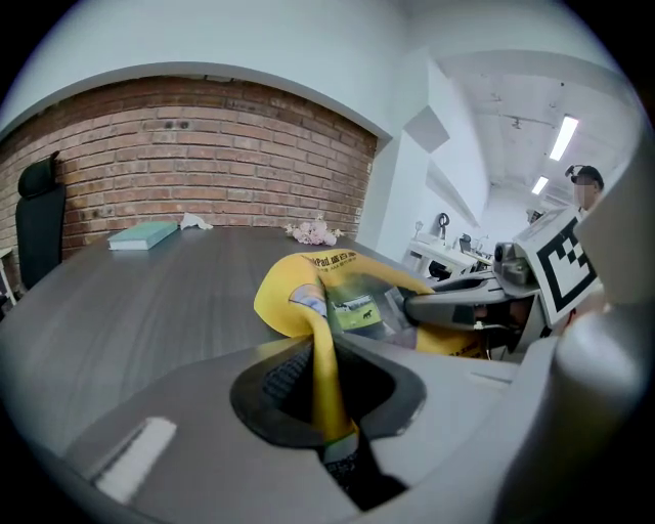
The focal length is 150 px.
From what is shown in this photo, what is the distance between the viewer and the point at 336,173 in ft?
2.747

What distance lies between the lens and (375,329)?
0.153 m

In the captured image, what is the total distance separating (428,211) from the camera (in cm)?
162.8

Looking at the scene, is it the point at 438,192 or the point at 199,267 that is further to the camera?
the point at 438,192

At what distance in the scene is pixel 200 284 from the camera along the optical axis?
0.823 feet

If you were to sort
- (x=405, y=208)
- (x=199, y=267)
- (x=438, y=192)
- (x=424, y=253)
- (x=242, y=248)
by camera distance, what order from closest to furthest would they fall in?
1. (x=199, y=267)
2. (x=242, y=248)
3. (x=405, y=208)
4. (x=424, y=253)
5. (x=438, y=192)

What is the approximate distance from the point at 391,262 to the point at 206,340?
61.0 cm

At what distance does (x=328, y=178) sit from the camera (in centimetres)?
82.4

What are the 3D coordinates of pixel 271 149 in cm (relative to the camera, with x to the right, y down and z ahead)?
(-25.2, -51.5, 61.2)

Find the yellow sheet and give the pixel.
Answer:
(306,296)

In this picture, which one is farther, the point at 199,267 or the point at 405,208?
the point at 405,208

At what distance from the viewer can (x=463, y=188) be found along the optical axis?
5.714 ft

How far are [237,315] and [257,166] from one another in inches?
26.66

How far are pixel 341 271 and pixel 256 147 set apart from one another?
72.2 centimetres

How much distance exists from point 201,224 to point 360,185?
94.2 cm

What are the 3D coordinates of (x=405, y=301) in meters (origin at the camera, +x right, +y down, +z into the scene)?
(0.093, 0.048, 0.164)

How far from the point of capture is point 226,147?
1.666ft

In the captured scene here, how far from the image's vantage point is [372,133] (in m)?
0.837
